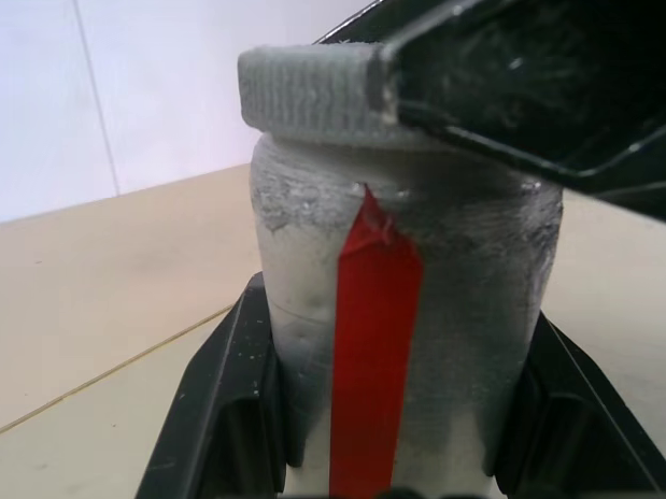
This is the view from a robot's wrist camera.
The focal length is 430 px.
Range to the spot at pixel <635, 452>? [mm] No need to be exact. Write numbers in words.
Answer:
fifty-three millimetres
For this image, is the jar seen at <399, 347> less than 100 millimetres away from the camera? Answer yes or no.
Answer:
yes
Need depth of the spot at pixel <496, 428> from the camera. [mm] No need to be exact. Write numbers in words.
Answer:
sixty-five millimetres
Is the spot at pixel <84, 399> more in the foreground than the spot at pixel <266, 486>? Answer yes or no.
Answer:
no
